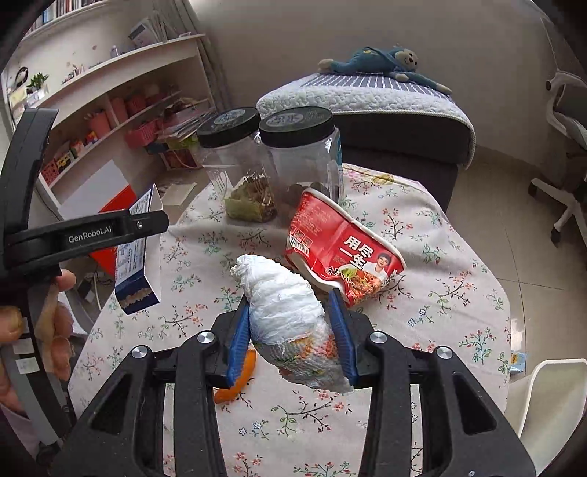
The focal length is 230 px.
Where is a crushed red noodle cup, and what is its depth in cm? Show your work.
Pixel: (331, 247)
Opposite edges: (292, 219), (382, 286)
Apparent size = sqrt((382 - 292)^2 + (286 - 219)^2) = 112 px
True size: about 12.0 cm
Distance from the camera = focal length * true size / apparent size = 230 * 12.0 / 112 = 24.6 cm
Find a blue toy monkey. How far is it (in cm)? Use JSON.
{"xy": [398, 63], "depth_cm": 53.2}
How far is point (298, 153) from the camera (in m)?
0.242
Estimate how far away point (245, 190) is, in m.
0.330
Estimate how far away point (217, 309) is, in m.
0.270
